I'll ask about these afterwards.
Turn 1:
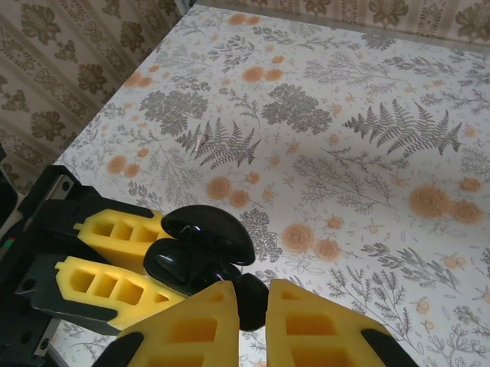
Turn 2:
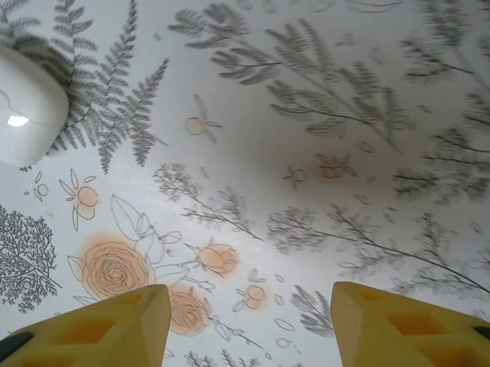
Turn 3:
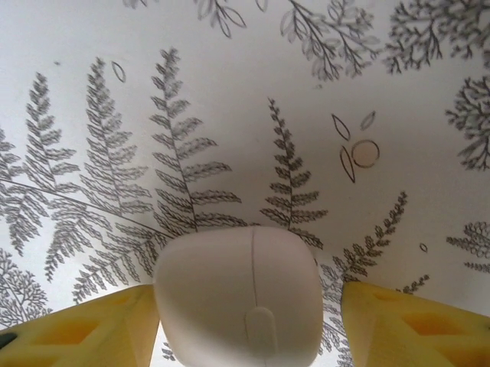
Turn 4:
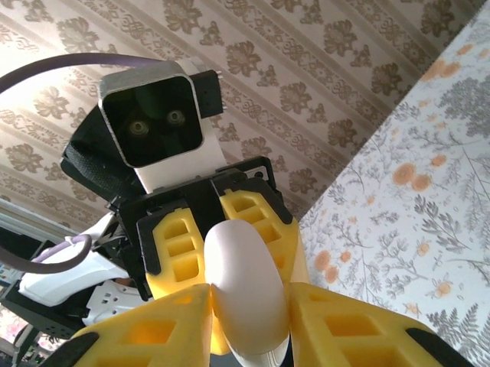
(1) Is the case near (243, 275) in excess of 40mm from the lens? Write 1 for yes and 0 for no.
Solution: 1
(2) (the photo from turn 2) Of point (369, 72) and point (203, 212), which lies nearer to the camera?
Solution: point (369, 72)
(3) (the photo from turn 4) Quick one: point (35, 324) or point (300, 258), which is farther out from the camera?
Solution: point (35, 324)
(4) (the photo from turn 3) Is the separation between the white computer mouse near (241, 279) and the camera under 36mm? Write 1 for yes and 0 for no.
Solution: 0
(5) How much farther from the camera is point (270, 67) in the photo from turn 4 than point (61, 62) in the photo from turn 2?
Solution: 466mm
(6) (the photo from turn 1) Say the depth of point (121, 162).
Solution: 552mm
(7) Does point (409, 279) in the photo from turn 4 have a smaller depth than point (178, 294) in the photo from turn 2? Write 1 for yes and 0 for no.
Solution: 0
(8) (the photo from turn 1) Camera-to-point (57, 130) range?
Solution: 655mm
